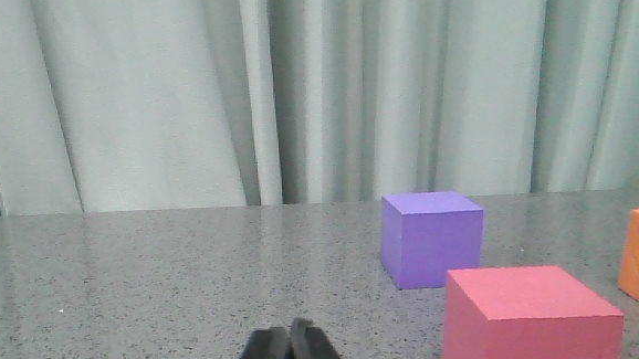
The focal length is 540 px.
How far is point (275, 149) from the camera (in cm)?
64.1
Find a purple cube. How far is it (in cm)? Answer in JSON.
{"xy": [431, 230], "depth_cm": 39.5}
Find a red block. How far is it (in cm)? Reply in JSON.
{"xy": [532, 340], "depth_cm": 23.7}
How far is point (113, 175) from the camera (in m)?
0.65
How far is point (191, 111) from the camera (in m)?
0.62
